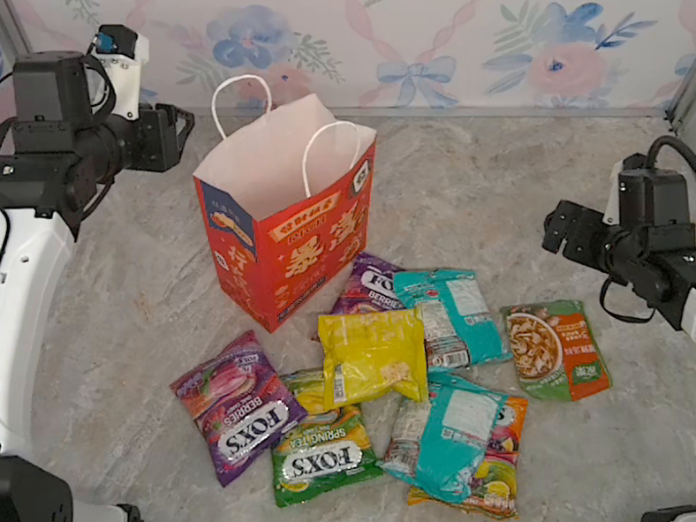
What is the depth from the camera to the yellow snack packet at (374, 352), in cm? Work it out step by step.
Edge pixels: (371, 312), (377, 393)
Physical size ~ 10.8 cm
Apparent size = sqrt((377 - 371)**2 + (393 - 312)**2) = 81 px
Focal length ~ 660 px
Depth = focal length * physical size / apparent size = 660 * 10.8 / 81 = 88.0 cm
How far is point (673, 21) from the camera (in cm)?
111.7
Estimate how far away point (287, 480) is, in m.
0.813
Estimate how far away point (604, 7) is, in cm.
110.5
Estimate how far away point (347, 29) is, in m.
1.134
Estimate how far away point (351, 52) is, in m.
1.169
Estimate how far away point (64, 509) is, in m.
0.462
